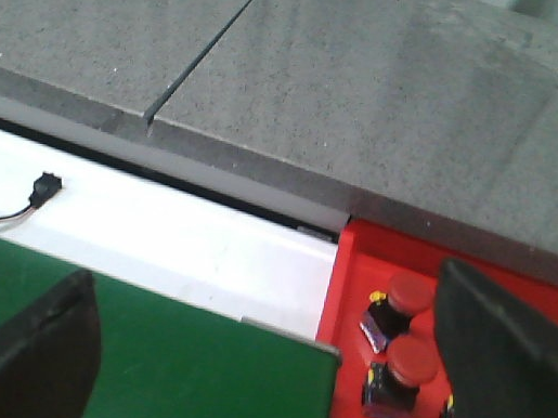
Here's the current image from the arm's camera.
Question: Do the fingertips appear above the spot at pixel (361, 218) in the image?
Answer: no

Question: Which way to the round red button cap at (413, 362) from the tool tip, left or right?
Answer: right

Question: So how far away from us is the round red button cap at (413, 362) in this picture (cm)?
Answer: 39 centimetres

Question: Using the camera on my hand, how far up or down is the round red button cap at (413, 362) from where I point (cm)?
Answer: 20 centimetres down

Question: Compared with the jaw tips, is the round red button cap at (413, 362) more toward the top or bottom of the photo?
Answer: bottom

